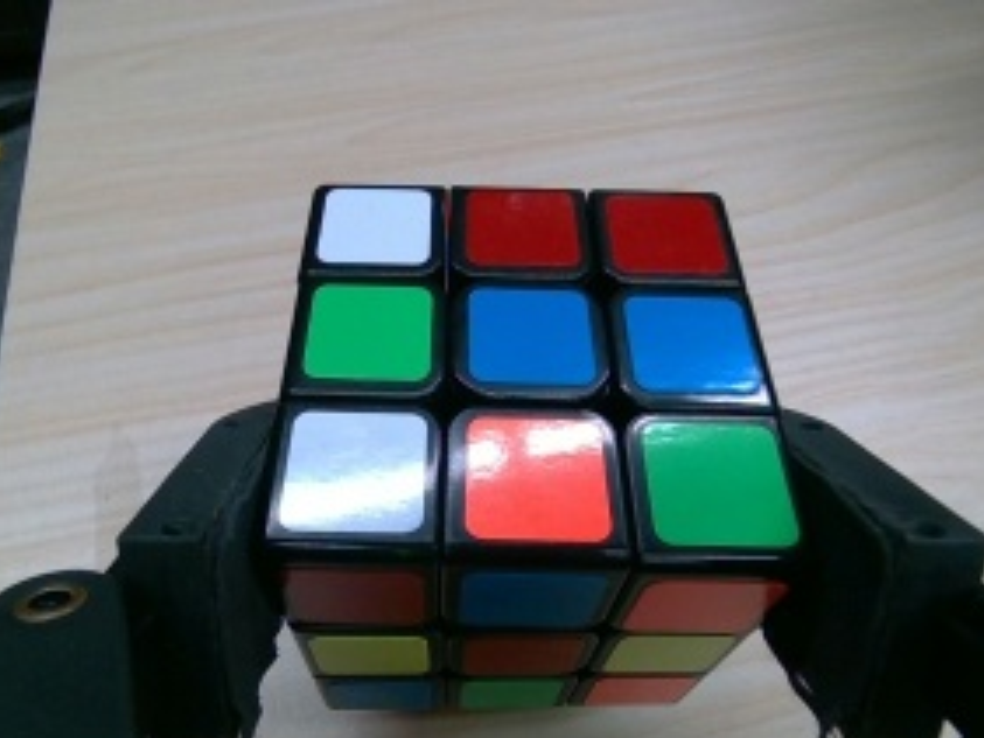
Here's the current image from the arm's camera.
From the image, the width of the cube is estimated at 5.3 cm.
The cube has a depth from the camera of 7.7 cm.
